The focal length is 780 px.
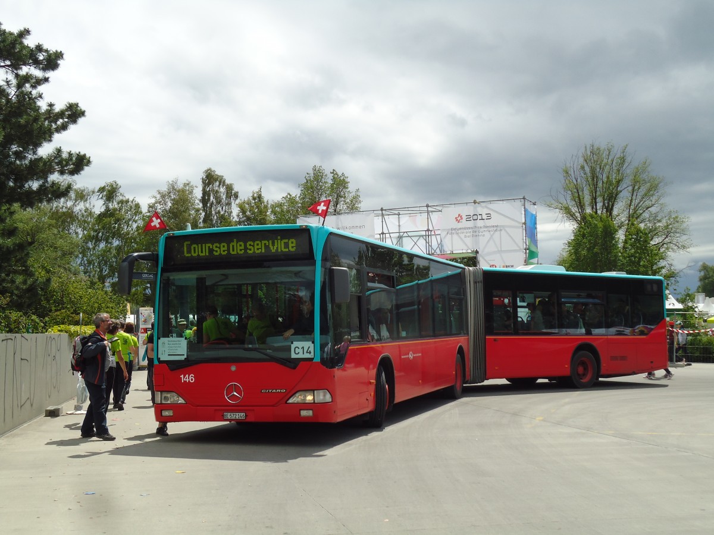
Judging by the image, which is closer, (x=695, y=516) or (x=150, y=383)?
(x=695, y=516)

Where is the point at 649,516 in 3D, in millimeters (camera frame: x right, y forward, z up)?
(2416, 6414, -2062)

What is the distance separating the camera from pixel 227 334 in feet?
35.0

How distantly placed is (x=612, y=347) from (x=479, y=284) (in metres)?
4.29

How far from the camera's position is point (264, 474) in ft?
28.0

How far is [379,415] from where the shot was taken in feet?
40.4

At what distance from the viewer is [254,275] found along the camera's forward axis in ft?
35.1

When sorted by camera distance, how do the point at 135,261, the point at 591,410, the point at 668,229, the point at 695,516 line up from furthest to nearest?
1. the point at 668,229
2. the point at 591,410
3. the point at 135,261
4. the point at 695,516

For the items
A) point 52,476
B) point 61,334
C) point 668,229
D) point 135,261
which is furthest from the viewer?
point 668,229

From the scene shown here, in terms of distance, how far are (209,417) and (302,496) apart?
142 inches

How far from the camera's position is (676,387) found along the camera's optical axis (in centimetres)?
2112

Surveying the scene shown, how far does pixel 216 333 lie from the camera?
1070 cm

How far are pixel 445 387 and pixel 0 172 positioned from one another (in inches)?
551

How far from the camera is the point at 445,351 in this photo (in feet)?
54.2

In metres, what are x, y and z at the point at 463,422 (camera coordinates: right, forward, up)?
(1.84, 13.43, -2.68)

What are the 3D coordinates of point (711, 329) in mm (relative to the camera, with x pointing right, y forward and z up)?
(17873, 39094, -3101)

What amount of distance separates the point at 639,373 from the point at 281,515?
16.6 metres

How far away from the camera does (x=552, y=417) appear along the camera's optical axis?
14125 mm

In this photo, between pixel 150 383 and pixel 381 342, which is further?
pixel 150 383

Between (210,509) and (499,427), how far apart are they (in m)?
6.89

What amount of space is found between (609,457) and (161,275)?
6.45 m

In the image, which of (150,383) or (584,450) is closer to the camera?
(584,450)

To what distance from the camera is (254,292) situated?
10633 millimetres
